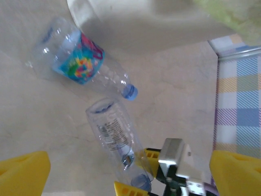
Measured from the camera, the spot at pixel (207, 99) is 72.9 cm away.
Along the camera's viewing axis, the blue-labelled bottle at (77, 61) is 22.0 cm out.
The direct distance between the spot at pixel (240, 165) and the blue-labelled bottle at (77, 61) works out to 20.8 cm.
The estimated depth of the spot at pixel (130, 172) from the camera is 24.1 cm.
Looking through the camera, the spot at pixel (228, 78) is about 86.4 cm away.
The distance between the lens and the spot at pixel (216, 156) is 8.7 cm.
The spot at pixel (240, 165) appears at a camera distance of 7.0 cm.
